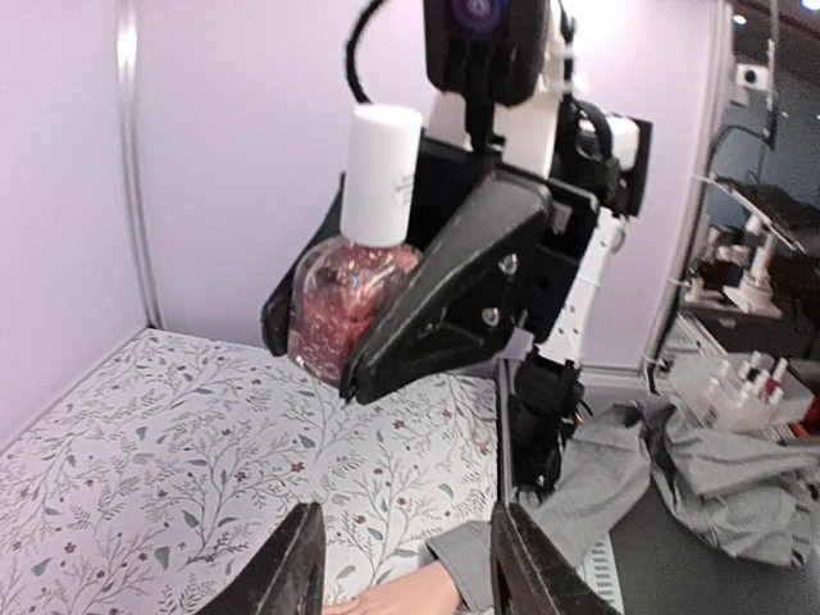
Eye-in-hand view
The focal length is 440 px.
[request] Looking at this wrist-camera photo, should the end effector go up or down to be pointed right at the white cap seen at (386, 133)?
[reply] up
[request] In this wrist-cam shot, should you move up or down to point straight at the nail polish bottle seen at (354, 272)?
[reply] up
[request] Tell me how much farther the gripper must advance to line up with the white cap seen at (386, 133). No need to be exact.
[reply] 32 mm
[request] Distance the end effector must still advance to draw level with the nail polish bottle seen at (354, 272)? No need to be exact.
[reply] 32 mm
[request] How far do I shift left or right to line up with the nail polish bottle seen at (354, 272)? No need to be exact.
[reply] 13 mm left
